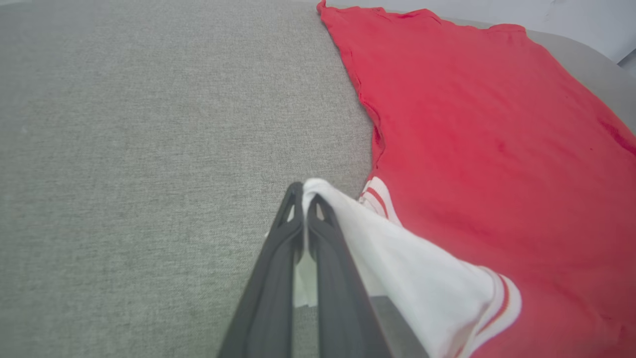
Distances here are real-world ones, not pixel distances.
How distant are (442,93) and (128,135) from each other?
0.920 ft

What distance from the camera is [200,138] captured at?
0.176 metres

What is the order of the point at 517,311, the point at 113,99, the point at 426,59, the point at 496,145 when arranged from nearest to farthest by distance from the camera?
1. the point at 517,311
2. the point at 113,99
3. the point at 496,145
4. the point at 426,59

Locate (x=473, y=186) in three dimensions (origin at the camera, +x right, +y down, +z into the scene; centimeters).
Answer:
(12.3, 1.3, 18.9)

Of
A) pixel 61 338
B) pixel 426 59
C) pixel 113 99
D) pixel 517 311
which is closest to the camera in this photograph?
pixel 61 338

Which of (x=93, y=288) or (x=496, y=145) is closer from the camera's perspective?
(x=93, y=288)

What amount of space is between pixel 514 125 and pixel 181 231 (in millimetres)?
307

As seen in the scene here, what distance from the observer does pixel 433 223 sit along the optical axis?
165 millimetres

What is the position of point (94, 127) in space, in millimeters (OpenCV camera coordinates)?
(-163, -31, 170)

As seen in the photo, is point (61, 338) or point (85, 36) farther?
point (85, 36)

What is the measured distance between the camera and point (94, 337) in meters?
0.111

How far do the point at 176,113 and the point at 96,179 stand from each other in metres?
0.070

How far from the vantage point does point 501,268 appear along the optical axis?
154mm

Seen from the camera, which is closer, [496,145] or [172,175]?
[172,175]

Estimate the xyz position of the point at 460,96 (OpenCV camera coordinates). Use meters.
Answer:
(0.148, -0.077, 0.250)

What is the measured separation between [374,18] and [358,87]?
153mm

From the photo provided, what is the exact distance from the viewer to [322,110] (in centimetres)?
20.8

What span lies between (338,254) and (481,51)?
14.56 inches

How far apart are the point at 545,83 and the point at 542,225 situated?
0.742 feet

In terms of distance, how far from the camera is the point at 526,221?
7.02 inches

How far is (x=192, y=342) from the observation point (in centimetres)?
11.8

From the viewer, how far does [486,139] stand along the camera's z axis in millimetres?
220

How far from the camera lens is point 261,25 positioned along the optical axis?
0.281 metres
